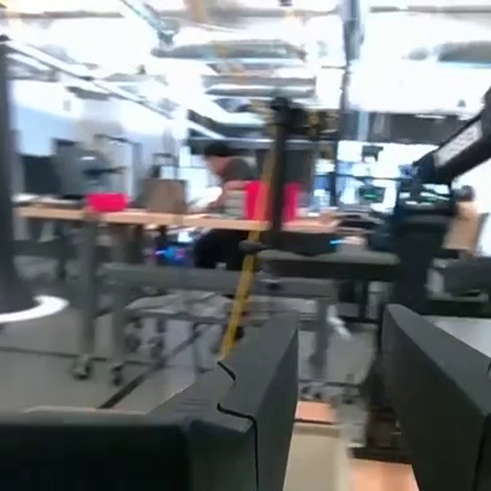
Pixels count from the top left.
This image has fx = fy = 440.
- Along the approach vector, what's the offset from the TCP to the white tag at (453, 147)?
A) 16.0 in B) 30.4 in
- A)
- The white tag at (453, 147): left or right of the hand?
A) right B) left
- A)
